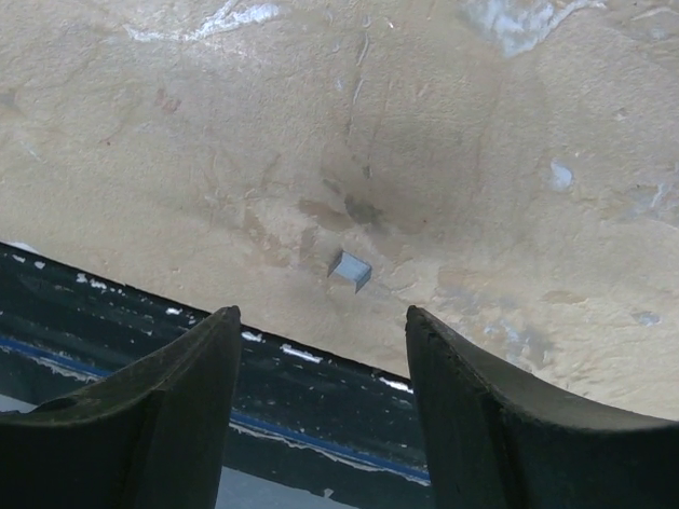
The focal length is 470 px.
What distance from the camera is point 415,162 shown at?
0.144 meters

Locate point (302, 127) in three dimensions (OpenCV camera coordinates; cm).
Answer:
(-1.1, -3.8, 14.2)

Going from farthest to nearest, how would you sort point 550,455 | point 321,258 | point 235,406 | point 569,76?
point 235,406 > point 321,258 > point 569,76 > point 550,455

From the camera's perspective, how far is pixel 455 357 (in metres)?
0.099

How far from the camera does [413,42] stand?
12.4 centimetres

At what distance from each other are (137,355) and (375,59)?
0.172m

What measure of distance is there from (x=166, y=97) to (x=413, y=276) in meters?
0.102

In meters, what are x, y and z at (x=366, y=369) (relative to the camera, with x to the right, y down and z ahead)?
(0.012, 0.050, 0.206)

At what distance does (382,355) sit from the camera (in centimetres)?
20.0

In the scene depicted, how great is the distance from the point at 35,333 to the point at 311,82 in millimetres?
186

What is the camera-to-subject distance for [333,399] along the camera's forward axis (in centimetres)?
21.8

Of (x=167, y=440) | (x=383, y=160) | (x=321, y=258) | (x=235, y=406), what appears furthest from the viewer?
(x=235, y=406)

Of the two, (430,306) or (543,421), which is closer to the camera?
(543,421)

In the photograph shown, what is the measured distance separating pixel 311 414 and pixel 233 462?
2.57 inches

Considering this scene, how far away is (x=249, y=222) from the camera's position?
0.167 m

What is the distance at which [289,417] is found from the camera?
23.3 centimetres

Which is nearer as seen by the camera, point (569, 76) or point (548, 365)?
point (569, 76)

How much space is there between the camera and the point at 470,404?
0.085m

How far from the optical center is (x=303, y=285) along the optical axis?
7.14 inches

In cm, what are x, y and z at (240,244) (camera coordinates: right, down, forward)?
(-3.7, -0.4, 17.3)

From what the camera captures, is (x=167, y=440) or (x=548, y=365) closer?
(x=167, y=440)

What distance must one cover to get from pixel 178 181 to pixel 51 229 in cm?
6.4

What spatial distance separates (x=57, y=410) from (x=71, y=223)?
0.128 m
